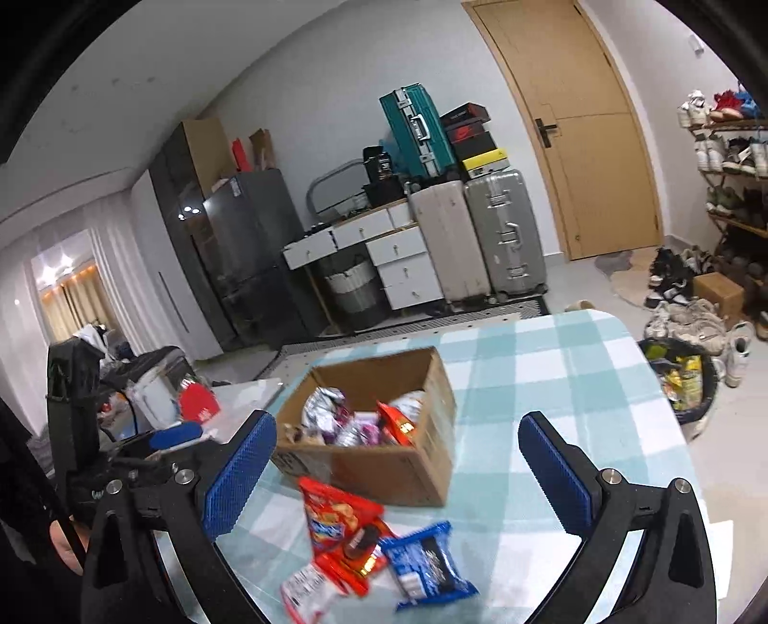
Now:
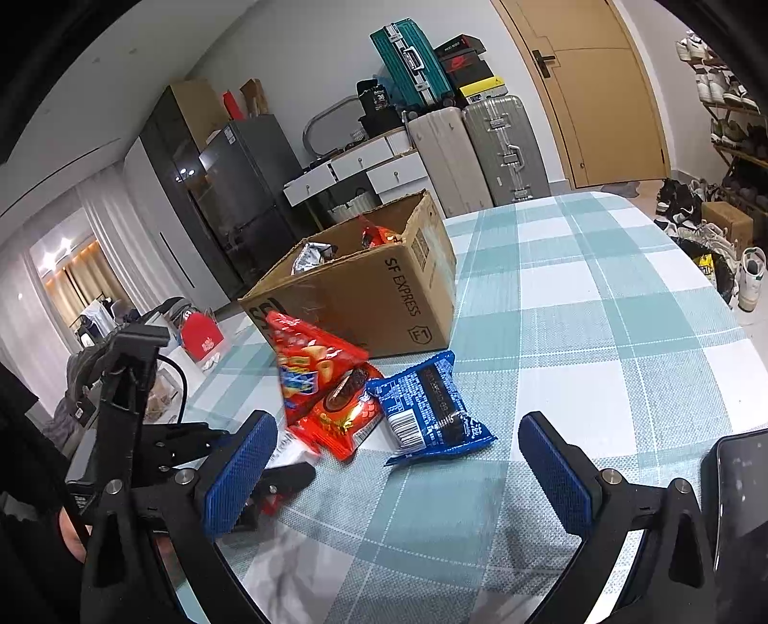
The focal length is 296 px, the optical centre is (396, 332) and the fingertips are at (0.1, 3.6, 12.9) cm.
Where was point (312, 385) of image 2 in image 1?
[335, 535]
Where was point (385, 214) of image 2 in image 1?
[394, 368]
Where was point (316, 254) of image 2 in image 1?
[328, 402]
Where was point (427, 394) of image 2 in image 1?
[429, 561]
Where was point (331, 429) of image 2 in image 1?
[350, 571]
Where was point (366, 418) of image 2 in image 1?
[379, 568]
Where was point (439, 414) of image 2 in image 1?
[437, 576]
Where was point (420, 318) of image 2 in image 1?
[424, 491]
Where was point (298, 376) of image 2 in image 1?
[326, 527]
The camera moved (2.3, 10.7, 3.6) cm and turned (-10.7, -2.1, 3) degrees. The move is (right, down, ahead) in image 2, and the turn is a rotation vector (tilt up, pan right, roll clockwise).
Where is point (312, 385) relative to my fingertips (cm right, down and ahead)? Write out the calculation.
Match in image 1: (335, 535)
Lens distortion: too large to triangulate
Depth by eye ≈ 22.1 cm
Right of the camera ≈ -6.6 cm
Down from the camera ≈ 4.1 cm
Offset = (right, down, depth) - fingertips = (-6.6, 4.1, 22.1) - (0.1, 3.6, 12.9) = (-6.7, 0.5, 9.2) cm
Between the fingers? no
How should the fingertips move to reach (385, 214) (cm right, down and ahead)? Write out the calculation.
Match in image 1: (394, 368)
Lens distortion: small
Corrected for the turn = (394, 368) rotated by (10.7, 2.1, -3) degrees = (405, 312)
Disparity in y = 312 - 214 = 98 px
Pixels from centre = 312 - 332 = -20 px
Depth = (focal length · move down - pixels from centre · move ahead) / disparity = (296 · 10.7 - (-20) · 3.6) / 98 = (3167.2 - (-72)) / 98 = 3239.2 / 98 = 33.1 cm
Right of the camera ≈ -1.4 cm
Down from the camera ≈ -14.0 cm
Offset = (right, down, depth) - fingertips = (-1.4, -14.0, 33.1) - (0.1, 3.6, 12.9) = (-1.5, -17.6, 20.2) cm
Between the fingers? no
